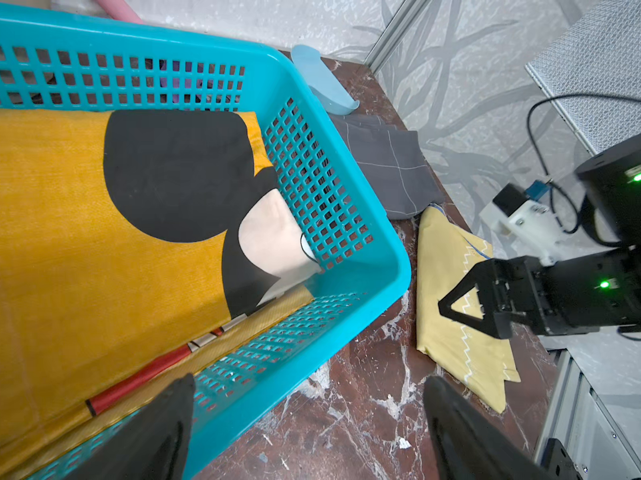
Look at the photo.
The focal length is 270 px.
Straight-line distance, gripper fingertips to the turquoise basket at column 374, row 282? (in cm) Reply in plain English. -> The straight-line distance between the gripper tips and the turquoise basket at column 374, row 282 is 15.3 cm.
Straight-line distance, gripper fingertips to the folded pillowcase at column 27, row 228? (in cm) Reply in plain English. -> The straight-line distance between the gripper tips and the folded pillowcase at column 27, row 228 is 21.4 cm.
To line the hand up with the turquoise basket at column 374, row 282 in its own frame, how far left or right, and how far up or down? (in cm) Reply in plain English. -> Aligning the claw with the turquoise basket at column 374, row 282 in the gripper's frame takes 5.9 cm to the right and 5.1 cm down.
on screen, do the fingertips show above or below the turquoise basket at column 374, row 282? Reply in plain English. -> The fingertips appear below the turquoise basket at column 374, row 282 in the photo.
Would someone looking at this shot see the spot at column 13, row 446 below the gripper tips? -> Yes.
